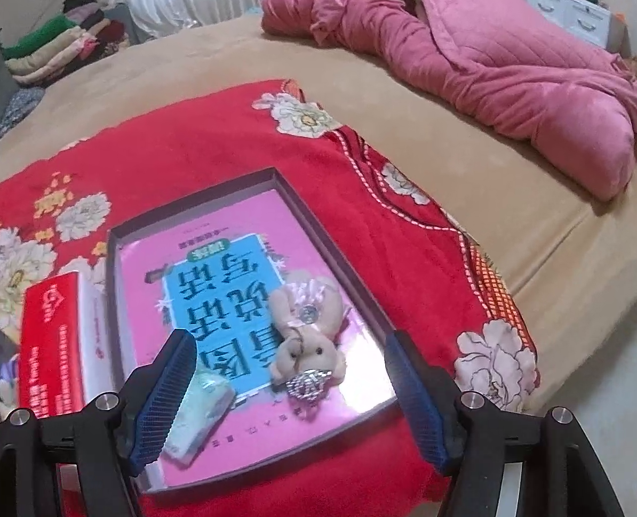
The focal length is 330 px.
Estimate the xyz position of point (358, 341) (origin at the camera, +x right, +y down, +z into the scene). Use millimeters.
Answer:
(35, 71, 275)

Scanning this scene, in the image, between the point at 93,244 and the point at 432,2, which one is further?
the point at 432,2

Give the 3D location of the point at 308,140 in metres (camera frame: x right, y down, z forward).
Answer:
(-0.013, -0.167, 0.450)

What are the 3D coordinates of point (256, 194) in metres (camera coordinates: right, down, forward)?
(-0.076, -0.079, 0.400)

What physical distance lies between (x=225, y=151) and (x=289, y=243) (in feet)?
0.696

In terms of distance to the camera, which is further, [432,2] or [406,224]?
[432,2]

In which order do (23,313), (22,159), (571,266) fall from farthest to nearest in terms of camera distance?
(22,159), (571,266), (23,313)

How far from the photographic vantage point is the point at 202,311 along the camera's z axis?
11.78 inches

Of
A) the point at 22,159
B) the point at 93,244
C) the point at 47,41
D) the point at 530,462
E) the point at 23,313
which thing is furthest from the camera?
the point at 47,41

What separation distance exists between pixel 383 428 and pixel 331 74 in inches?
28.59

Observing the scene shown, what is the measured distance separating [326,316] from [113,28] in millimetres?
2544

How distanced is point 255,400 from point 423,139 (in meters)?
0.447

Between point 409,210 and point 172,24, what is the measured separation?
2.615m

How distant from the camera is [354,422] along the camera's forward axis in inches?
8.14

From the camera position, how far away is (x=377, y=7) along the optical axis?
658 mm

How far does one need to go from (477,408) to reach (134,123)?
72.5 centimetres

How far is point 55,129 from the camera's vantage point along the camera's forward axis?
679 mm

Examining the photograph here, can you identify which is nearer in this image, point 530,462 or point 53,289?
point 530,462

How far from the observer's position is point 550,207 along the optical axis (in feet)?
1.219

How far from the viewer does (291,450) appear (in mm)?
206

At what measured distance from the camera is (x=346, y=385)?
250mm

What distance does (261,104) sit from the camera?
56.6 cm

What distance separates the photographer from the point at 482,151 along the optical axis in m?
0.458
